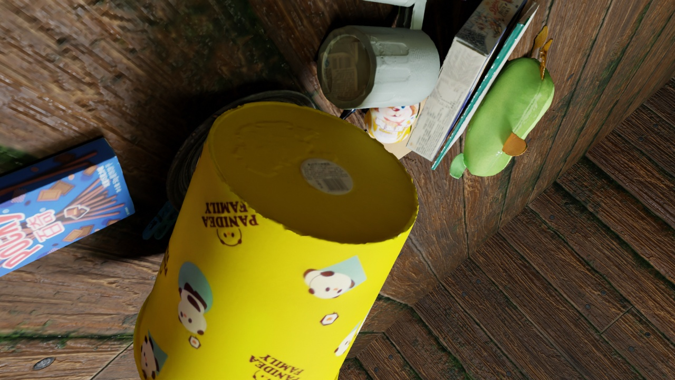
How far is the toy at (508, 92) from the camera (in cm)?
72.6
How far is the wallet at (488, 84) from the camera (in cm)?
79.0
